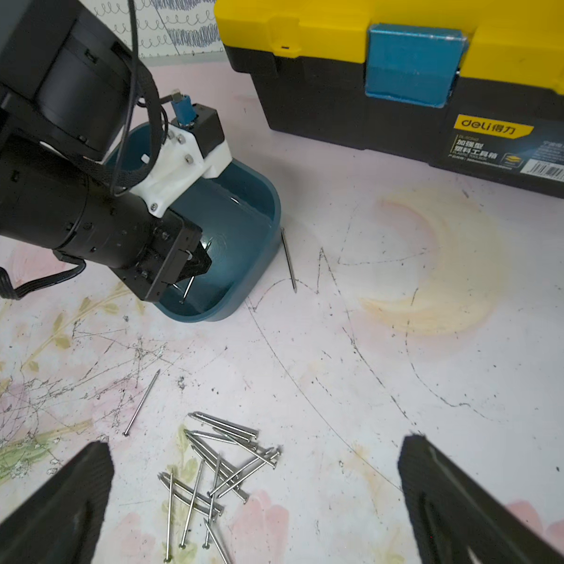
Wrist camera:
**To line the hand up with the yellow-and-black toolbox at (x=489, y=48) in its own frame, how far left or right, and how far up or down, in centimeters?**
It's 15.1 centimeters right and 11.9 centimeters up.

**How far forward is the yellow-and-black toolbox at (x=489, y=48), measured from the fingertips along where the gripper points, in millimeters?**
180 millimeters from the fingertips.

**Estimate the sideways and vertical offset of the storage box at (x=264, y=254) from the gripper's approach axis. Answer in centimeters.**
The gripper should go 0.9 centimeters right and 3.3 centimeters down.

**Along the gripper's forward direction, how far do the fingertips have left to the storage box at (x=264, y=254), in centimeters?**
It's 22.4 centimeters.

